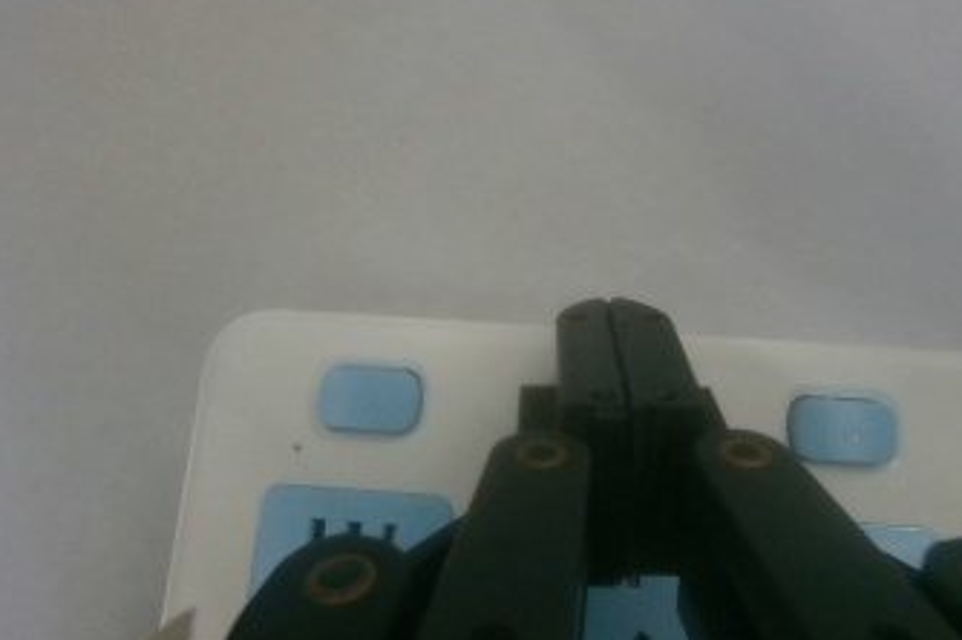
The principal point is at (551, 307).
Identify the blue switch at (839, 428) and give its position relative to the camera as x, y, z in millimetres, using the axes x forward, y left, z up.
110, -51, -21

